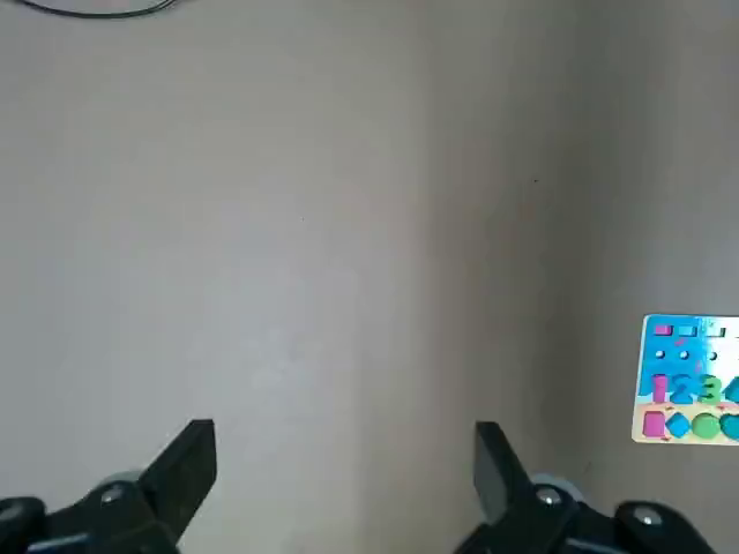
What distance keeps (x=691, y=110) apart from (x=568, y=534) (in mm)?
658

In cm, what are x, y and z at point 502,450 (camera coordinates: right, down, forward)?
(3.4, 4.4, 11.7)

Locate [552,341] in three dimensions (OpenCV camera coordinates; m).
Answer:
(0.243, 0.077, 0.599)

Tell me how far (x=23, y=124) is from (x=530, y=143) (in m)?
0.647

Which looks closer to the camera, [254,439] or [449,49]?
[449,49]

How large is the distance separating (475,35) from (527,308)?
0.354 m

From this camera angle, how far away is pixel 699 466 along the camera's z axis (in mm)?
620

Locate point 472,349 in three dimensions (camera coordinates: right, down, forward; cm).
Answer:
(13.5, 8.8, 60.0)

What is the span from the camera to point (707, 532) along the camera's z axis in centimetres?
63.2

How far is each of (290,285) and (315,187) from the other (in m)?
0.132

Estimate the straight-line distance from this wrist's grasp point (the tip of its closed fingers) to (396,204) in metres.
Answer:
0.451

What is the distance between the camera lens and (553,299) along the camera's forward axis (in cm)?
59.2

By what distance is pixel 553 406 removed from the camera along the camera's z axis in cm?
60.9

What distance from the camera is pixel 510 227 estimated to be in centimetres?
58.1

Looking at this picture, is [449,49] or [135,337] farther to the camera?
[135,337]

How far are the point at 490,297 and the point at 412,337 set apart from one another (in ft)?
0.378

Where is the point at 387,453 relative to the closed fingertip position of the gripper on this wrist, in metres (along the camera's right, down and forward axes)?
(0.030, 0.183, 0.461)

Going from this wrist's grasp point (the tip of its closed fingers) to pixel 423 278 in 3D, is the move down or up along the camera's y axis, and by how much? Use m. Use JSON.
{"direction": "up", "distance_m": 0.057}

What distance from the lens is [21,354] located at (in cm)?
60.2

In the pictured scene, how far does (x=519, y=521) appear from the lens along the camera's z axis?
0.087 metres

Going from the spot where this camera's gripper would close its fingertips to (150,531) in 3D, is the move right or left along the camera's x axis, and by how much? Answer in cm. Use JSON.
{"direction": "left", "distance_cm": 3.2}

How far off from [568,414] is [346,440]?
306 millimetres

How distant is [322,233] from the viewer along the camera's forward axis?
58.3 cm

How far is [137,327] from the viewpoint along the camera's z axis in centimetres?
59.7
